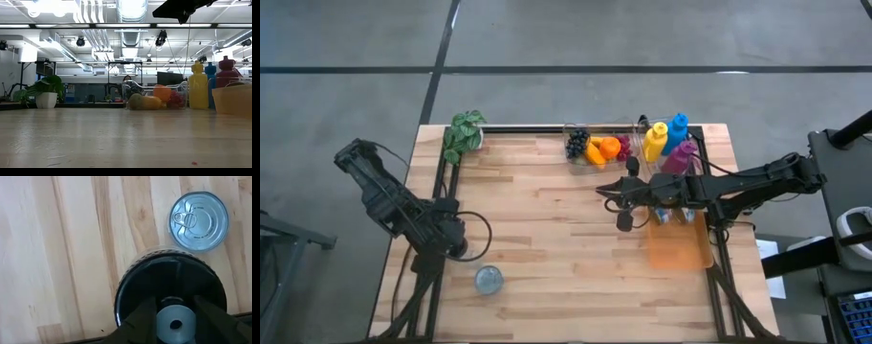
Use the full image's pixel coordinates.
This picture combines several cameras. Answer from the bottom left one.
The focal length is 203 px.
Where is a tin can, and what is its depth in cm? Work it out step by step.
Pixel: (198, 222)
Opposite edges: (168, 225), (228, 217)
Size in the image = sqrt((228 - 168)**2 + (225 - 217)**2) = 61 px
True size ~ 8.4 cm
Distance = focal length * true size / size in the image = 203 * 8.4 / 61 = 28.0 cm
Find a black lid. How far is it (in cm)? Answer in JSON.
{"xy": [170, 276], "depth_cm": 11.4}
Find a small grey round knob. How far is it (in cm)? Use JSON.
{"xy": [173, 332], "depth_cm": 9.4}
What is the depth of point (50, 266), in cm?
30.8
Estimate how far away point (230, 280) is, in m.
0.326
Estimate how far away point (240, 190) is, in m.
0.309
